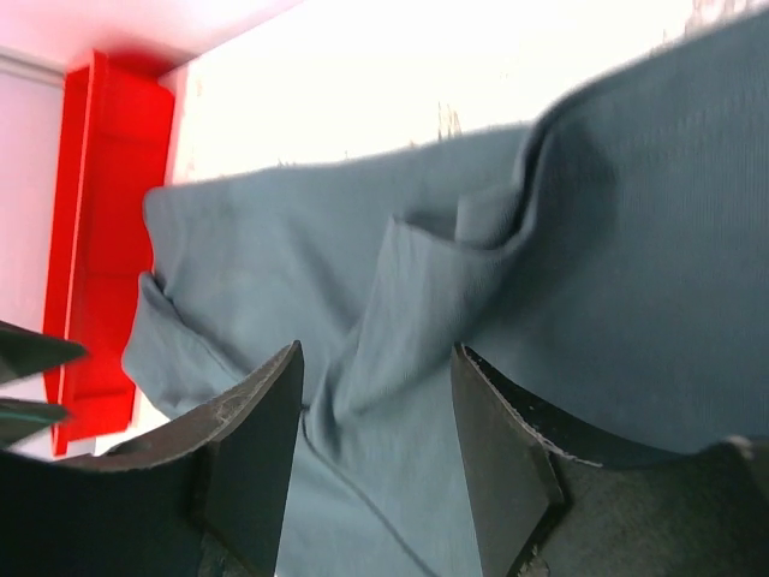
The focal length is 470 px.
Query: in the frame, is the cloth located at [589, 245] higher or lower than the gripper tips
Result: Higher.
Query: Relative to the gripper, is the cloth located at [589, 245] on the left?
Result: No.
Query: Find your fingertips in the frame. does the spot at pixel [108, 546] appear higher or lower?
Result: Lower.
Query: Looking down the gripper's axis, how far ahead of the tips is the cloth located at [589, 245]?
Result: Roughly 2.0 cm.
